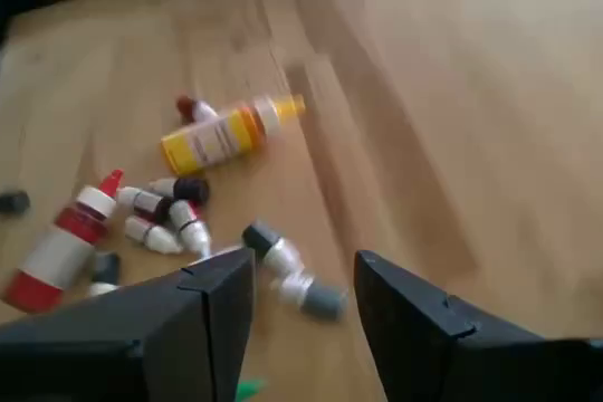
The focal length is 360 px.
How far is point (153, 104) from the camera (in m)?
0.352
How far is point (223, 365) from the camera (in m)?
0.070
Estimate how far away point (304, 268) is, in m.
0.252
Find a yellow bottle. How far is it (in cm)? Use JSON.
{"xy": [214, 140], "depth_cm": 28.1}
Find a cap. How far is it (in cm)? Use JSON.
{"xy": [259, 236], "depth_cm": 25.1}
